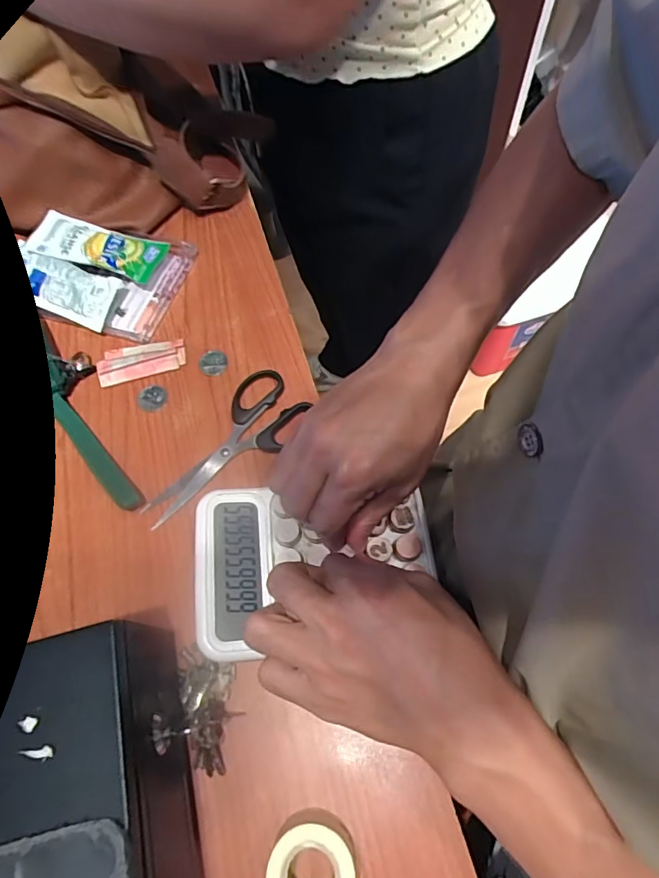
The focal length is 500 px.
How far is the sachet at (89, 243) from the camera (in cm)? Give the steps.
Opposite edges: (34, 230), (160, 265)
Real size ≈ 11.6 cm
Size in pixels = √((160 - 34)² + (265 - 230)²) = 131 px
Distance = focal length × real size / size in pixels = 500 × 11.6 / 131 = 44.3 cm
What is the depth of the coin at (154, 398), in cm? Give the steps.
Opposite edges: (137, 398), (167, 398)
Real size ≈ 2.5 cm
Size in pixels = 167 - 137 = 30 px
Distance = focal length × real size / size in pixels = 500 × 2.5 / 30 = 41.7 cm
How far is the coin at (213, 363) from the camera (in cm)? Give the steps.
Opposite edges: (198, 363), (228, 363)
Real size ≈ 2.5 cm
Size in pixels = 228 - 198 = 30 px
Distance = focal length × real size / size in pixels = 500 × 2.5 / 30 = 41.7 cm
